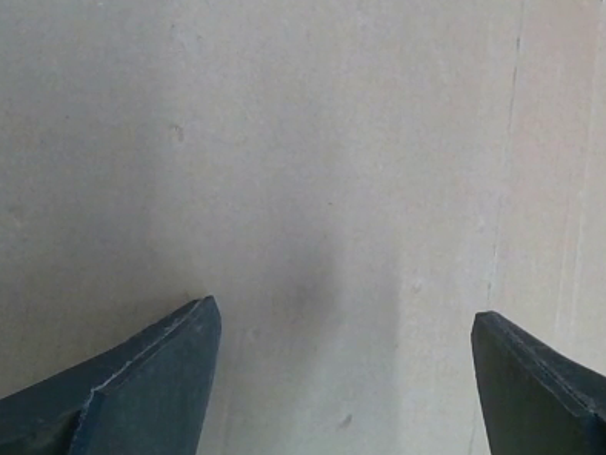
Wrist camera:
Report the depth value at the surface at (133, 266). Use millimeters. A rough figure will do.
~139 millimeters
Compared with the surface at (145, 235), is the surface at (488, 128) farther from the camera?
yes
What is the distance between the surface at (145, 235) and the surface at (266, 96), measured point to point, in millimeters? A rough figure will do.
~49 millimeters
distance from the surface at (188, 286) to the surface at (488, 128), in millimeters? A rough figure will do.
~123 millimeters
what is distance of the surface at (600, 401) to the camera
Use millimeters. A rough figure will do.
~84 millimeters
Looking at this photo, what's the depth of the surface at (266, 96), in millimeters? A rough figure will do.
~160 millimeters
